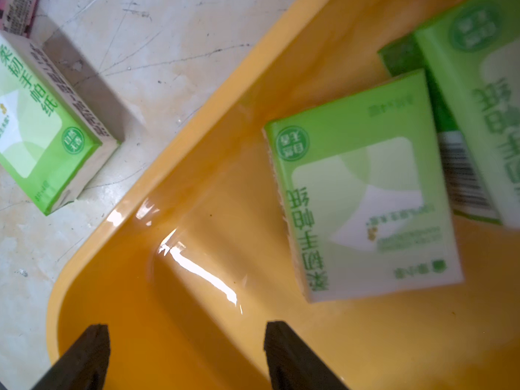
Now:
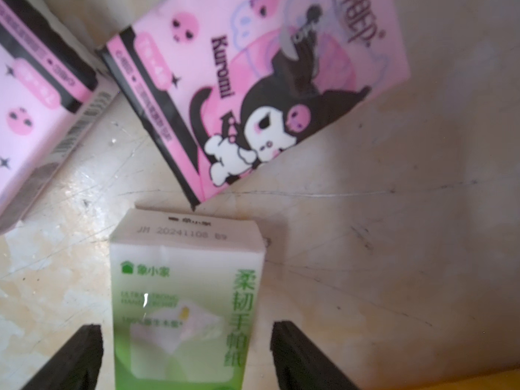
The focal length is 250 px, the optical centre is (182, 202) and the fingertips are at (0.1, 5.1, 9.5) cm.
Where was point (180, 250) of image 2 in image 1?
out of view
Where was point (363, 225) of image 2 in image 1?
[130, 2]
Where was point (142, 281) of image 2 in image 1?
out of view
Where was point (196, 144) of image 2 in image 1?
out of view
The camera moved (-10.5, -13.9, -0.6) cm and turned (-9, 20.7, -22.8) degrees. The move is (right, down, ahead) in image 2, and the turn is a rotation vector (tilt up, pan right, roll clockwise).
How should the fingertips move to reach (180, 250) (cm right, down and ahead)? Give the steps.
In image 1: out of view, so can't triangulate
Estimated depth ≈ 8.1 cm
Right of the camera = (x − centre x) × depth / focal length = (180 − 182) × 8.1 / 250 = -0.1 cm
Down from the camera = (y − centre y) × depth / focal length = (250 − 202) × 8.1 / 250 = 1.6 cm
From the fingertips = (right, down, depth) − fingertips = (-0.1, 1.6, 8.1) − (0.1, 5.1, 9.5) = (-0.2, -3.5, -1.4) cm
Is that point where the fingertips would close? no
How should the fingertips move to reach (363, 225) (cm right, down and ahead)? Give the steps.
In image 1: (130, 2)
Lens distortion: small
Corrected for the turn = (130, 2) rotated by (9, -20.7, 22.8) degrees = (129, -124)
Shift in y = -124 − 225 = -349 px
Pixels from centre = -124 − 202 = -326 px
Depth = (focal length × move down − pixels from centre × move ahead) / shift = (250 × (-13.9) − (-326) × (-0.6)) / (-349) = (-3475 − 195.6) / (-349) = -3670.6 / (-349) = 10.5 cm
Right of the camera = (x − centre x) × depth / focal length = (363 − 182) × 10.5 / 250 = 7.6 cm
Down from the camera = (y − centre y) × depth / focal length = (225 − 202) × 10.5 / 250 = 1.0 cm
From the fingertips = (right, down, depth) − fingertips = (7.6, 1.0, 10.5) − (0.1, 5.1, 9.5) = (7.5, -4.1, 1.0) cm
Is that point where the fingertips would close? no
